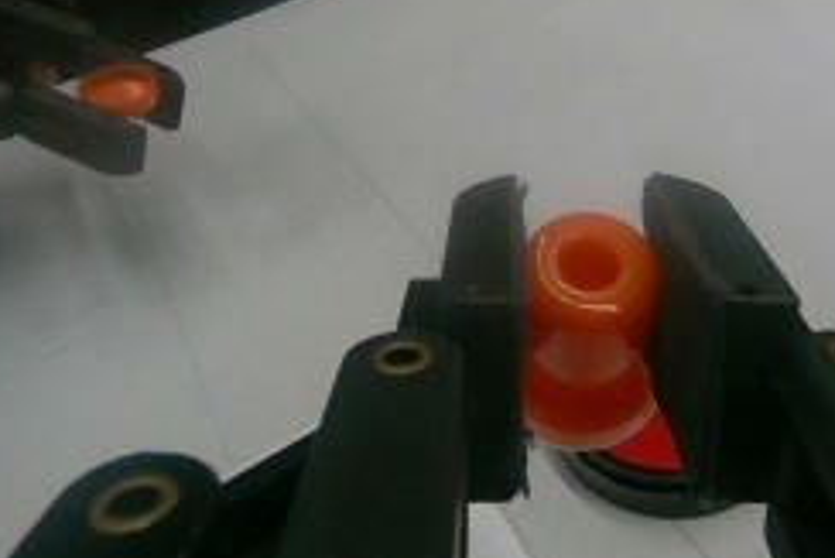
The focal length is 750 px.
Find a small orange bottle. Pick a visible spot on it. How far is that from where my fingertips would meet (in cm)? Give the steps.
Where the fingertips would meet: pixel (577, 241), depth ~ 11.2 cm
Small orange bottle: pixel (593, 268), depth ~ 9.6 cm
Forward = object depth - fingertip depth = 9.6 - 11.2 = -1.6 cm
Right of the fingertips ~ 0.1 cm
Down from the fingertips ~ 0.3 cm
Total distance = sqrt(forward**2 + right**2 + down**2) = sqrt((-1.6)**2 + 0.1**2 + 0.3**2) = 1.6 cm
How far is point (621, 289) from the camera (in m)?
0.09
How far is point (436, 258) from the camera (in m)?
0.28
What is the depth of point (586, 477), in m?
0.20
